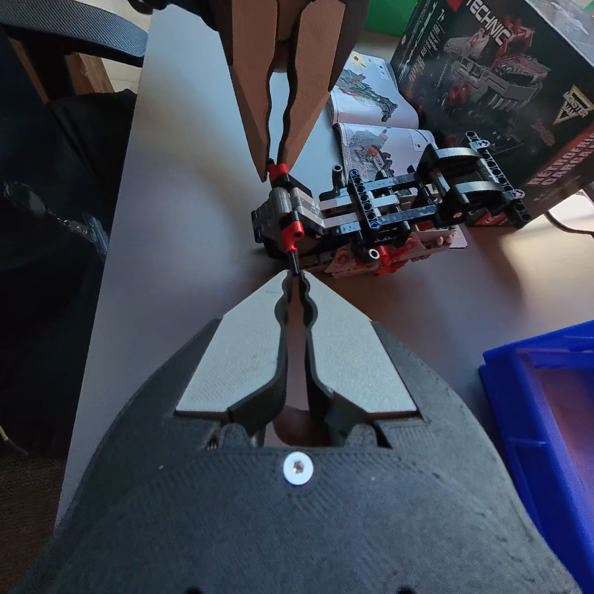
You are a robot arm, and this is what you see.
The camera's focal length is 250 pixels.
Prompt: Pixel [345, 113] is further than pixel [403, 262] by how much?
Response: Approximately 10.5 centimetres.

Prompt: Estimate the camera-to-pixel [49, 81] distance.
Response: Approximately 40.8 centimetres.

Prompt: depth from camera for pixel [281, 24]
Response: Approximately 15.5 centimetres.

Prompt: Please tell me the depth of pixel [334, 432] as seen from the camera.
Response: Approximately 17.2 centimetres.

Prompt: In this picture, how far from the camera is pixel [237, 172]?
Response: Approximately 26.8 centimetres.

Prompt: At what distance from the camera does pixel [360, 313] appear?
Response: Approximately 10.0 centimetres.

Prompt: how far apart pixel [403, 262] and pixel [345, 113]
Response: Approximately 23.6 centimetres.

